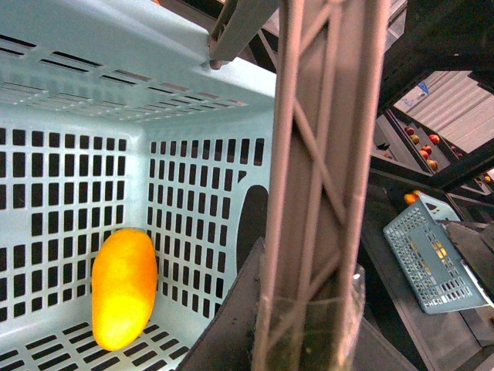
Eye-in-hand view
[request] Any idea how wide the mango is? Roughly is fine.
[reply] Roughly 6 cm
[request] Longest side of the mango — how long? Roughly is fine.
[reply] Roughly 11 cm
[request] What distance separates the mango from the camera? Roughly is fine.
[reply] Roughly 29 cm
